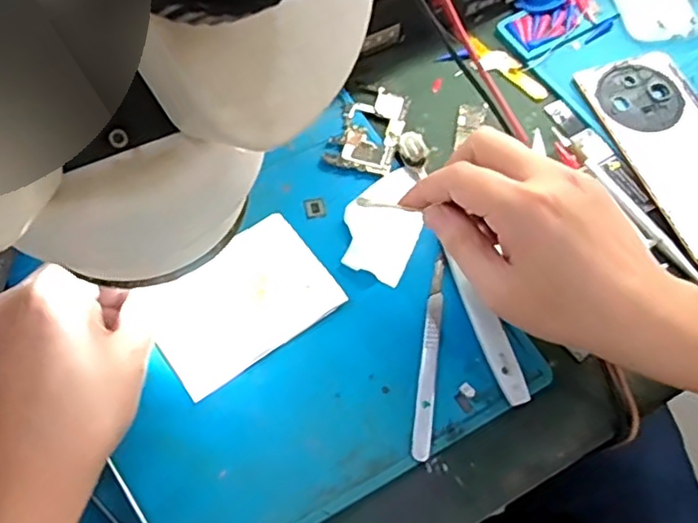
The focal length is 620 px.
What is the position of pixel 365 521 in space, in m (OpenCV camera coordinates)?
(0.008, 0.133, 0.319)

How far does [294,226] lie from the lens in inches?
15.42

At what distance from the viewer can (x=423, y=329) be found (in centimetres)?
36.6

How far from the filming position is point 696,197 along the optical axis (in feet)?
1.344

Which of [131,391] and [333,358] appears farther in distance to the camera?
[333,358]

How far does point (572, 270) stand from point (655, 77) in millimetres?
249

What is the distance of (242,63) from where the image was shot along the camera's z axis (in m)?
0.126

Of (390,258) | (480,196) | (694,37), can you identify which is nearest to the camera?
(480,196)

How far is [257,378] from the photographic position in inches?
13.67

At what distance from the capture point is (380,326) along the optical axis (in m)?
0.367

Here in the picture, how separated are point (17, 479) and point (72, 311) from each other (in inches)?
2.77

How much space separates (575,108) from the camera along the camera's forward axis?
44.5 cm

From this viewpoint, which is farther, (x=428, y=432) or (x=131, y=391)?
(x=428, y=432)

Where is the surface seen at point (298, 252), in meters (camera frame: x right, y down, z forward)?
(-0.031, -0.006, 0.380)

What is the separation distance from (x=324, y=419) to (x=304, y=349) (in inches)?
1.62

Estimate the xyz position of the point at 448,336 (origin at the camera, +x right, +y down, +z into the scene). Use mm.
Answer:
(57, 44, 364)

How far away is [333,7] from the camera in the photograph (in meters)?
0.132

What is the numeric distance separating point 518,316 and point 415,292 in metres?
0.084

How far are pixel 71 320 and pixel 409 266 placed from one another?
0.200 meters

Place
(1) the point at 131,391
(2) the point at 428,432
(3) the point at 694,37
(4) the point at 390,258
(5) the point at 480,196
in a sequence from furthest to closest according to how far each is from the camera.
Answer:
(3) the point at 694,37 > (4) the point at 390,258 > (2) the point at 428,432 > (5) the point at 480,196 > (1) the point at 131,391

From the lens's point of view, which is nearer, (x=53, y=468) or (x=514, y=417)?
(x=53, y=468)

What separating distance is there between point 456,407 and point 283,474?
0.331 feet

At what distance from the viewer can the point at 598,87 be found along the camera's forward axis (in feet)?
1.473
